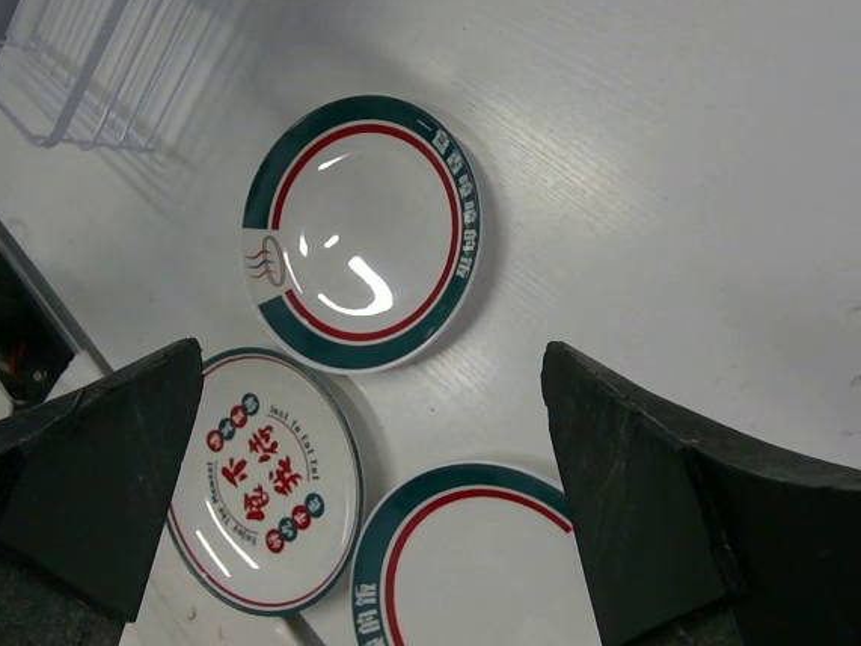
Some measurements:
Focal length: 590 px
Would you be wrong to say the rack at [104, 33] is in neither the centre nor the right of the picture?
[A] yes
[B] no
B
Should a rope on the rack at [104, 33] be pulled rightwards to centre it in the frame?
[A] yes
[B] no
A
